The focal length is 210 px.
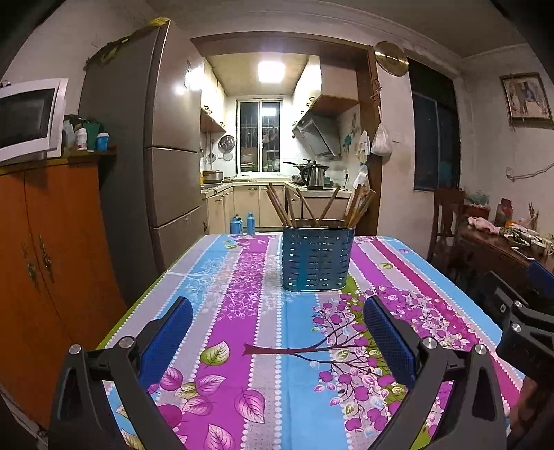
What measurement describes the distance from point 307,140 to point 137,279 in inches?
106.32

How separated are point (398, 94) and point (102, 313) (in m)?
2.418

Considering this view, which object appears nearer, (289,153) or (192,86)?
(192,86)

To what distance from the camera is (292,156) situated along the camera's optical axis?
3491mm

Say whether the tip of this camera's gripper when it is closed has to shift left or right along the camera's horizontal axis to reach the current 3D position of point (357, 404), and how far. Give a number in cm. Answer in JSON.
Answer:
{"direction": "right", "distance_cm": 10.0}

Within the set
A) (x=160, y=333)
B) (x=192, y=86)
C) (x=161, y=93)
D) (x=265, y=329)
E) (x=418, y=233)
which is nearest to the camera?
(x=160, y=333)

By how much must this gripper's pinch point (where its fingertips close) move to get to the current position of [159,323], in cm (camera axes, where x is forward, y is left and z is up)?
(-5.1, 5.2, -0.5)

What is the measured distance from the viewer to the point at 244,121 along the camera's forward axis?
3.339 m

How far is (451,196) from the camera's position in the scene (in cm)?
149.8

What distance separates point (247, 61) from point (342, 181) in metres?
1.860

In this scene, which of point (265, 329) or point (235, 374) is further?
point (265, 329)

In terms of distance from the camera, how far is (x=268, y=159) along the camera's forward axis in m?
3.617

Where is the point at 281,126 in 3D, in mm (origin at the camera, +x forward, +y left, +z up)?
(3404, -93, 1921)

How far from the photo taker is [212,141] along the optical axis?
10.703ft

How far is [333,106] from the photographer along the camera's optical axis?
1.810 m

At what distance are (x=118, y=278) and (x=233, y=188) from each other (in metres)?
2.477

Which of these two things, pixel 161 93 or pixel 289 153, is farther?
pixel 289 153

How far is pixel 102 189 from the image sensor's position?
75.9 cm

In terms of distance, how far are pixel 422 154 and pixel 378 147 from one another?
0.567m

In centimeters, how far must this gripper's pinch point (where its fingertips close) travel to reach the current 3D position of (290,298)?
30.9

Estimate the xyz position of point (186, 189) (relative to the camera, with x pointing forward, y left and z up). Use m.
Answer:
(1.093, 0.500, 0.259)

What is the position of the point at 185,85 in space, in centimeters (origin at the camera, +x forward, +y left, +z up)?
(87.8, 49.8, 82.7)

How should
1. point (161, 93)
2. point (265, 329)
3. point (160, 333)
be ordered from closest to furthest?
point (160, 333)
point (265, 329)
point (161, 93)

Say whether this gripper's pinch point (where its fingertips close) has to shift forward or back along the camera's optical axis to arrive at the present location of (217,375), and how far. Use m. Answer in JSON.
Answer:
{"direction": "forward", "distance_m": 0.108}

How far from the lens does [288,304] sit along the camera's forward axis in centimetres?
40.5

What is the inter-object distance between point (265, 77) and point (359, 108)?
161.1 cm

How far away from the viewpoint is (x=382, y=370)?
0.765 feet
